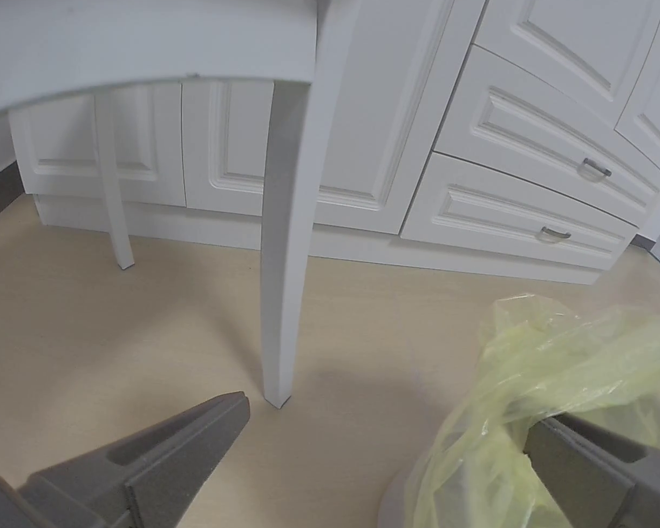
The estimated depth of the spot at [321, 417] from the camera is 334 mm.
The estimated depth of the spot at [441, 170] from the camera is 450 mm.
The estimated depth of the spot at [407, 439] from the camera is 321 mm.
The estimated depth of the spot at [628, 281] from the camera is 839 mm.
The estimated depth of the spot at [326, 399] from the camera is 355 mm.
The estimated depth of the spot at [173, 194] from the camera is 464 mm.
